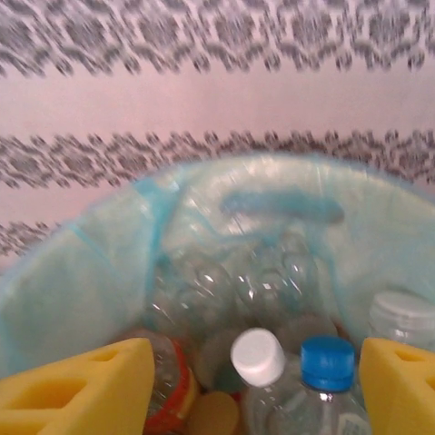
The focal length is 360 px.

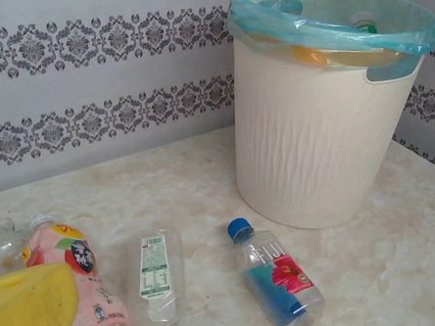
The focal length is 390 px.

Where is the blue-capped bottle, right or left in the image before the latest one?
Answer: Right
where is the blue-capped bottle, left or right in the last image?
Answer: Right
